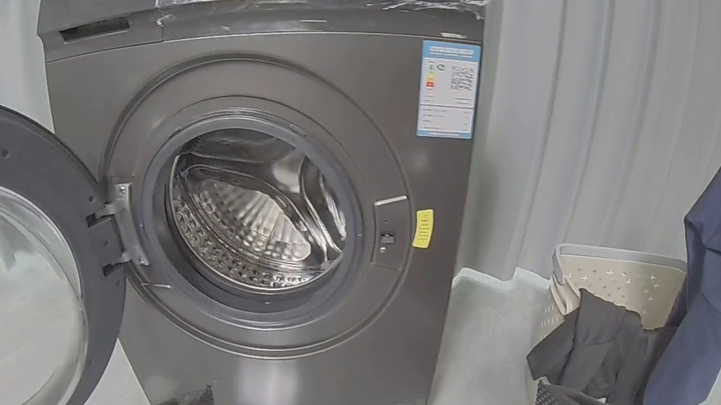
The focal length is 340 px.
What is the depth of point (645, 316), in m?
0.709
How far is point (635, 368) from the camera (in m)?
0.476
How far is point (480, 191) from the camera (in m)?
1.127
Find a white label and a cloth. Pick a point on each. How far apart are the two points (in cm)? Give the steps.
White label: pixel (449, 67), depth ≈ 37.0 cm
Cloth: pixel (603, 356), depth ≈ 47.5 cm
Gap in the image plane ≈ 49.9 cm
Depth gap = 47.5 - 37.0 = 10.5 cm
Distance = √(gap in the image plane² + depth gap²) = √(49.9² + 10.5²) = 51.0 cm
